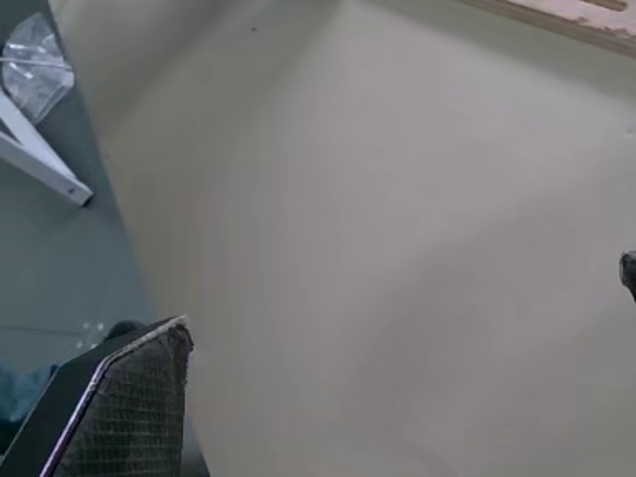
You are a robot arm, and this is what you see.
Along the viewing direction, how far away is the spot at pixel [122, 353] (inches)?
That's 3.2 in.
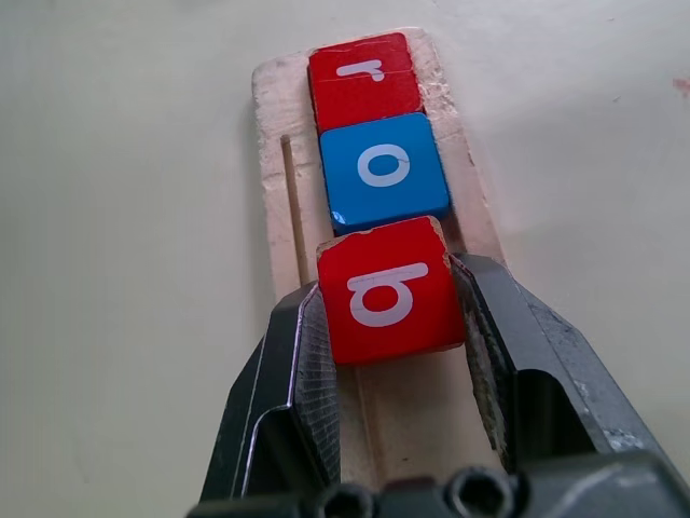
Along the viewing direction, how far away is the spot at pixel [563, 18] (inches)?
That's 5.9 in.
